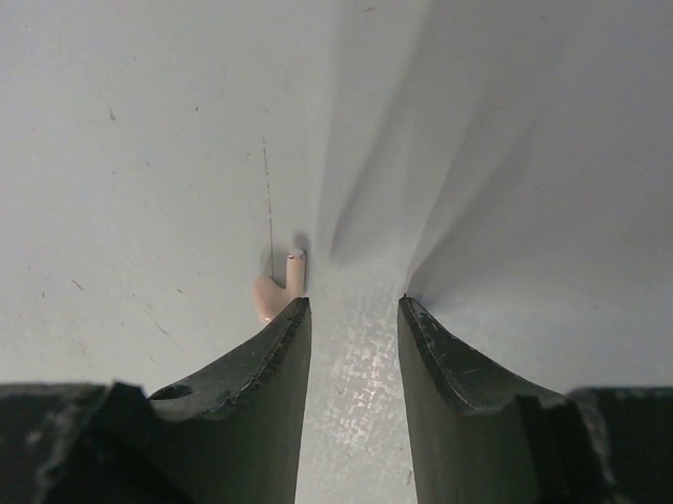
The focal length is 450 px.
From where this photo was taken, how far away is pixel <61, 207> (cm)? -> 20.8 centimetres
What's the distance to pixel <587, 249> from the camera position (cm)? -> 11.5 centimetres
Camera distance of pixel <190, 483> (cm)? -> 5.0 centimetres
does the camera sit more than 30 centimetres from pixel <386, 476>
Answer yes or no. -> No
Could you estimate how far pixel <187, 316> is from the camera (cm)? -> 20.6 centimetres
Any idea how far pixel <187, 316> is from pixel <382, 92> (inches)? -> 5.4 inches
